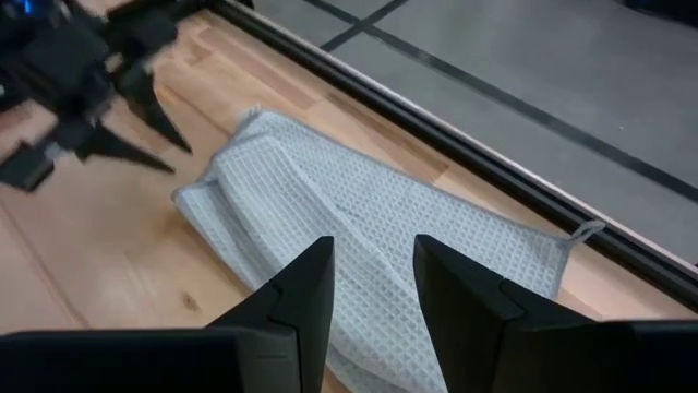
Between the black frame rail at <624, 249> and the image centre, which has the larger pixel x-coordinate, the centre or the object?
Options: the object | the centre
the object
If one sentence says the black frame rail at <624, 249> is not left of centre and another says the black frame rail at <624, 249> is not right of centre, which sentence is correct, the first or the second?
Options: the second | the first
the first
